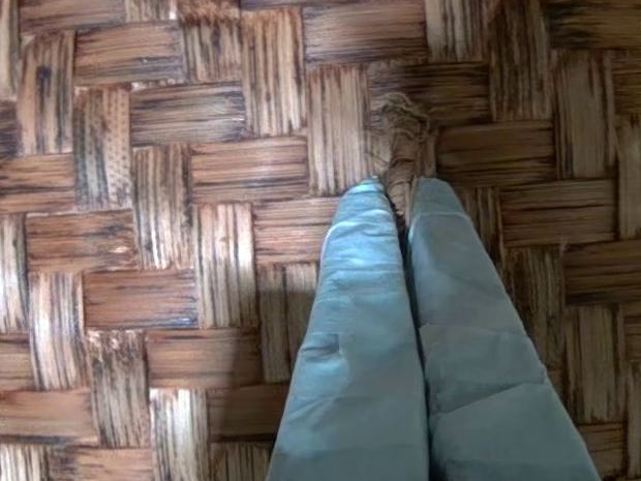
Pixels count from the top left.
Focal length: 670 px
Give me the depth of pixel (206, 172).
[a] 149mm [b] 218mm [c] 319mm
[a] 149mm
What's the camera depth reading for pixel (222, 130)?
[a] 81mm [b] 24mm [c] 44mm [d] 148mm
[d] 148mm
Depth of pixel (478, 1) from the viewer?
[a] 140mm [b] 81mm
[a] 140mm
